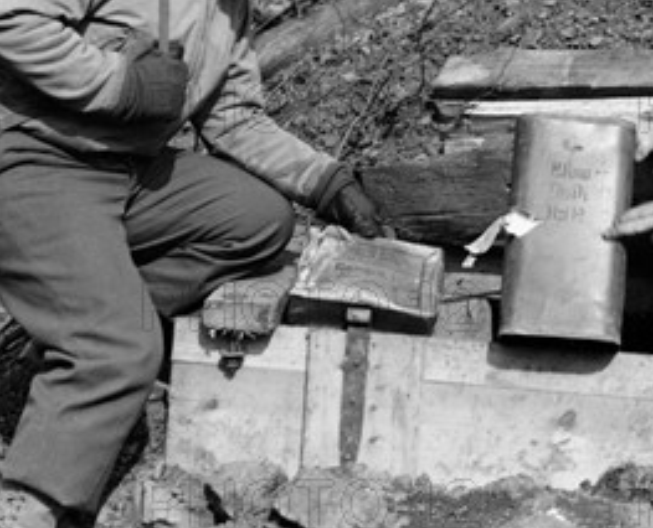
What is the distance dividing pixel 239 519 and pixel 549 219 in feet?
4.11

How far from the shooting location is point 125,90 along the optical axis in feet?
16.8

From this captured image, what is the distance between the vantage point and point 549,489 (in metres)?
5.20

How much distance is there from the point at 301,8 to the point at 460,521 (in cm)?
380

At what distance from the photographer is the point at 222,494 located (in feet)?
17.3

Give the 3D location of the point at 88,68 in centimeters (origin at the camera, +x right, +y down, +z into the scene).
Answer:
(-66, -54, 504)

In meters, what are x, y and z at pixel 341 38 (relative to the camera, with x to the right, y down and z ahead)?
(0.07, -0.98, 7.86)

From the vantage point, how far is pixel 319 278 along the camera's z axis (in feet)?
17.9

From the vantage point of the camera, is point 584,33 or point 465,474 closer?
point 465,474

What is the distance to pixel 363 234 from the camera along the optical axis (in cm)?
574

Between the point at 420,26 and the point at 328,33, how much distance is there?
18.8 inches

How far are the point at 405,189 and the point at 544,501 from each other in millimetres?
1275

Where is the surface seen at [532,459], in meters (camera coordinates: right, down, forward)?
(0.60, 0.57, 5.26)

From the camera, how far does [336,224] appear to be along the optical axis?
19.1ft

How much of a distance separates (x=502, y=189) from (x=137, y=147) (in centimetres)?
119

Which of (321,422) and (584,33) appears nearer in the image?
(321,422)

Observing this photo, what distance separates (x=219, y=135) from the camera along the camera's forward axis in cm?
578

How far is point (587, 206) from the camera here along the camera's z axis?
522 cm

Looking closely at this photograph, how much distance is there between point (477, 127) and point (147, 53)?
5.51 ft

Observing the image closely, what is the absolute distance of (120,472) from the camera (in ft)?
18.3
